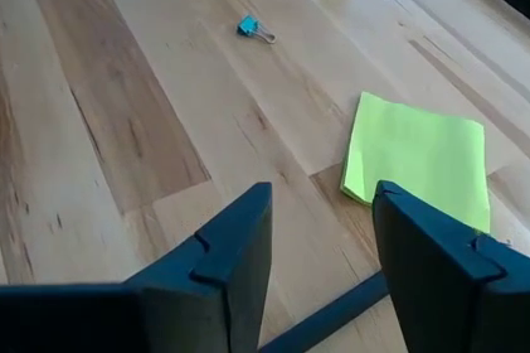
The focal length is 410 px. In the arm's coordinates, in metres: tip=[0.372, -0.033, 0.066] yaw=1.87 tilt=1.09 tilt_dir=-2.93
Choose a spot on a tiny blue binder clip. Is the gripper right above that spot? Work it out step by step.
Tiny blue binder clip: at (249, 28)
Going straight down, the gripper lands at: (285, 301)
Offset right in the picture ≈ -0.027 m
Offset up in the picture ≈ 0.170 m
Picture right, in the arm's axes = (cos(yaw), sin(yaw)) = (cos(1.87), sin(1.87)) = (-0.295, 0.956)
Picture up, in the arm's axes = (-sin(yaw), cos(yaw)) = (-0.956, -0.295)
Move = offset right * picture right + offset up * picture up = -0.027 * (-0.295, 0.956) + 0.170 * (-0.956, -0.295) = (-0.155, -0.076) m
New position = tip + move = (0.372, -0.033) + (-0.155, -0.076) = (0.217, -0.109) m
Length of the move = sqrt((-0.155)^2 + (-0.076)^2) = 0.173 m
Lined up (within 0.02 m)? 0.173 >= 0.02, so no
